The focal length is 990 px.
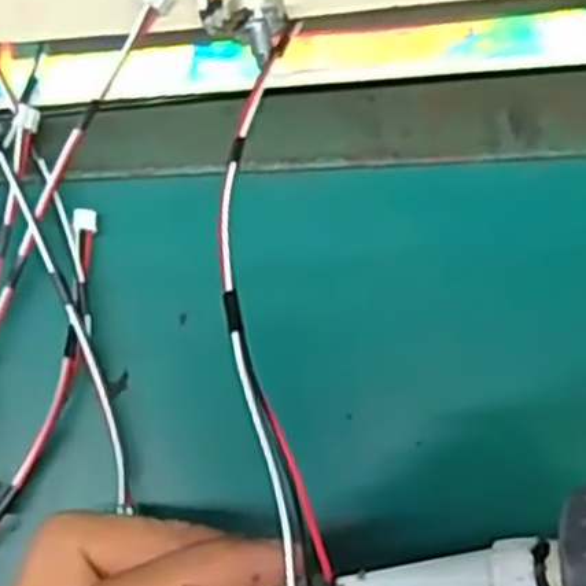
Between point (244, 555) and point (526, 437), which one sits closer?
point (244, 555)

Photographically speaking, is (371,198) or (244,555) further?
(371,198)

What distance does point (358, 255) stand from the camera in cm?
30.9

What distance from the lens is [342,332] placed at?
0.304 meters

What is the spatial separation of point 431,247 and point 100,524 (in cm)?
14.3

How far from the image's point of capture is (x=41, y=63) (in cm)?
29.6

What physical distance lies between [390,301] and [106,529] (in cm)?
12.5

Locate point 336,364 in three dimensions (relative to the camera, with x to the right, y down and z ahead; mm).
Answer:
(13, 22, 303)

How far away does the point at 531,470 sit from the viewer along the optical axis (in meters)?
0.292

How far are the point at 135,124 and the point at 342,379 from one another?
0.103 metres

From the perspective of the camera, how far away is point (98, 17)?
0.290m

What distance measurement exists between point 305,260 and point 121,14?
0.092 meters

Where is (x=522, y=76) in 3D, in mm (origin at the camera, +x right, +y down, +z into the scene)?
(72, -69, 326)

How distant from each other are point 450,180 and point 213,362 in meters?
0.093

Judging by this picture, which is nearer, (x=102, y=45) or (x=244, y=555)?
(x=244, y=555)

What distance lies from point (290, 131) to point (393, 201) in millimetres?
39

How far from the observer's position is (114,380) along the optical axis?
0.294 metres

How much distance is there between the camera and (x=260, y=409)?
20.9cm

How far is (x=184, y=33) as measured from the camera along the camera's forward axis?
0.291m

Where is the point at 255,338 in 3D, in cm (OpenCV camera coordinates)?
(-1.2, 1.4, 30.1)

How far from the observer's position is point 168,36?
0.290m
